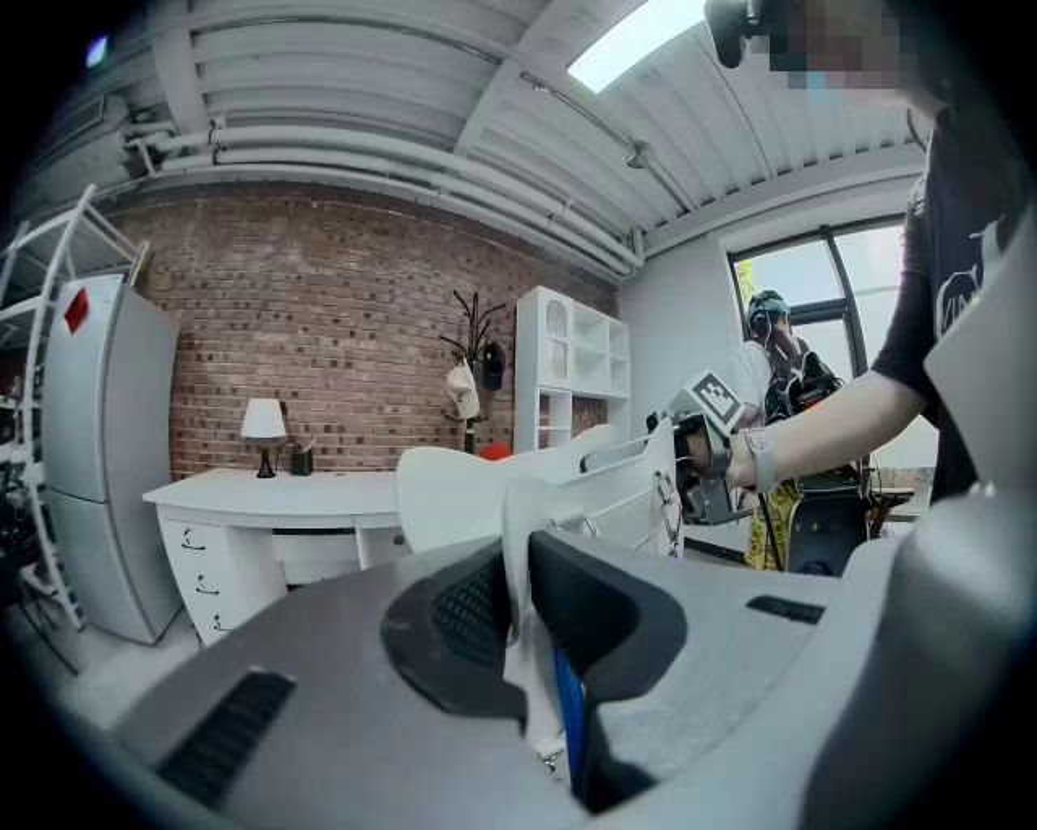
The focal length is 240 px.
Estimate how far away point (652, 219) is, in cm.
177.0
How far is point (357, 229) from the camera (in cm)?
113.5
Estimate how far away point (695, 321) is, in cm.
172.8
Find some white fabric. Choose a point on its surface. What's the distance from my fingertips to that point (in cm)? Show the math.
Where the fingertips would meet: pixel (538, 526), depth ≈ 11.0 cm
White fabric: pixel (462, 393), depth ≈ 122.3 cm
Ahead = object depth − fingertip depth = 122.3 − 11.0 = 111.3 cm
Right of the fingertips ≈ -30.7 cm
Down from the fingertips ≈ -16.2 cm
Straight-line distance = √(ahead² + right² + down²) = √(111.3² + (-30.7)² + (-16.2)²) = 116.6 cm
